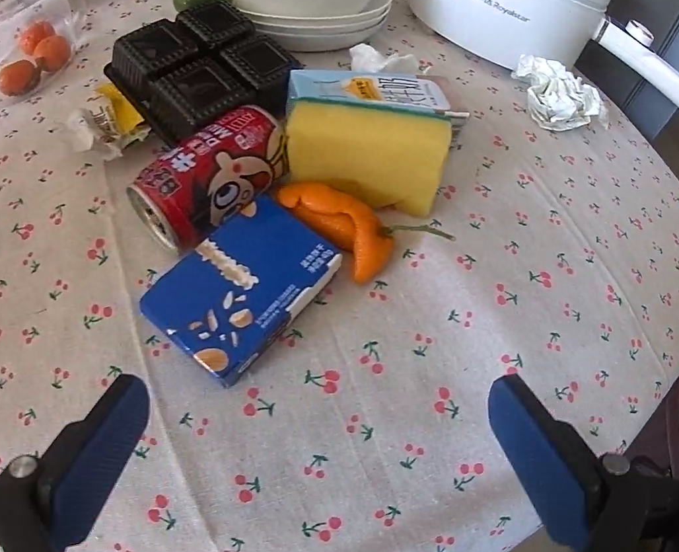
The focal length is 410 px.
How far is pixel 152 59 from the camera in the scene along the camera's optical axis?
21.4cm

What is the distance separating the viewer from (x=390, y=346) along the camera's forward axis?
213 mm

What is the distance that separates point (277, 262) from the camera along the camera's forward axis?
201 mm

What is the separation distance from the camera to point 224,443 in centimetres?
17.7

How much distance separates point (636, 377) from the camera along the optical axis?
0.21 m

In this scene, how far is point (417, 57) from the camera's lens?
344mm

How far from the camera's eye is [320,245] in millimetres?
209

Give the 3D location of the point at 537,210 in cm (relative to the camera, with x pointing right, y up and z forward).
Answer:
(14.5, 4.7, 27.0)

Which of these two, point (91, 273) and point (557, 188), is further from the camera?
point (557, 188)

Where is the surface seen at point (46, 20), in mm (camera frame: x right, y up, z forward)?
(-309, 273, 283)

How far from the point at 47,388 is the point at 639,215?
463mm

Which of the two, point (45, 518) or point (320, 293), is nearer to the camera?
point (45, 518)

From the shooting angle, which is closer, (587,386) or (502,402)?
(502,402)

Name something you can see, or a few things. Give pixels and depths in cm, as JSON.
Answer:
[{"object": "yellow sponge", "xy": [368, 153], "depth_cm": 20.6}, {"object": "blue carton", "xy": [240, 299], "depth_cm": 18.9}, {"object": "crumpled tissue", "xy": [560, 94], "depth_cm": 29.9}, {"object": "red can", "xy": [210, 176], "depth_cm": 19.2}, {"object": "orange pepper", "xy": [349, 226], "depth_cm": 21.6}, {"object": "white pot", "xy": [514, 1], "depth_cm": 28.7}]

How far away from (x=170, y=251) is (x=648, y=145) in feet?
1.72

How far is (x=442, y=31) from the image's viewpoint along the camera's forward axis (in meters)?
0.35

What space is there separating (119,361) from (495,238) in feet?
0.77

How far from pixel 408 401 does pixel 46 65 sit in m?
0.41
